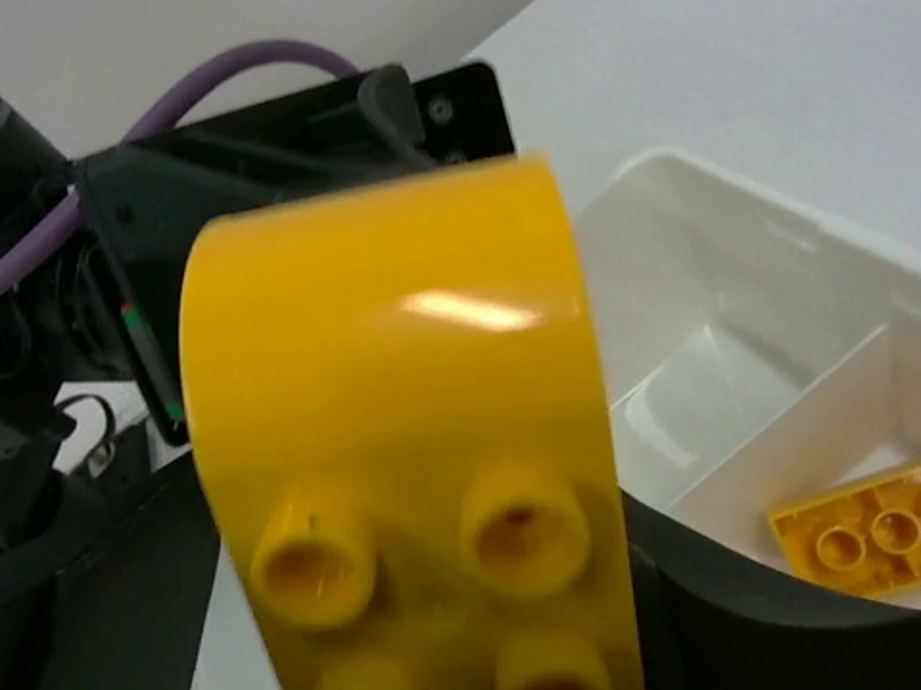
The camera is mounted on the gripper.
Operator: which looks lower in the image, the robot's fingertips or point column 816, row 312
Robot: the robot's fingertips
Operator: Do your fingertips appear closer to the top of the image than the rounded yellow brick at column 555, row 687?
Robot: yes
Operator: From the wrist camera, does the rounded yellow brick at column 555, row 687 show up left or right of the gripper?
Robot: right
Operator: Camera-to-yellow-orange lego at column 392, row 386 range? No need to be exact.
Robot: 3 inches
